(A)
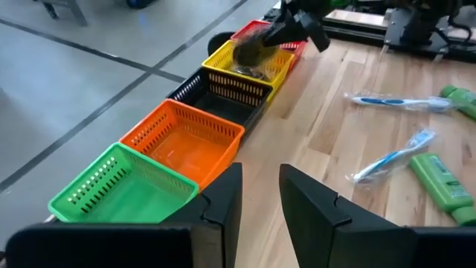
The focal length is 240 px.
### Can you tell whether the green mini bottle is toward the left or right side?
right

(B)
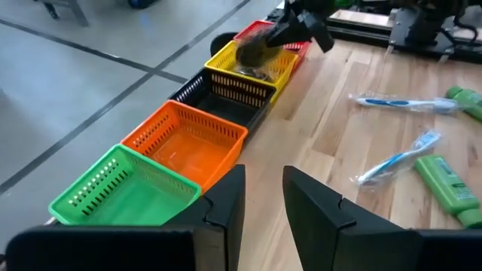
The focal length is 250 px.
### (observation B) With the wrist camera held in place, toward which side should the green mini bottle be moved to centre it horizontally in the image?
left

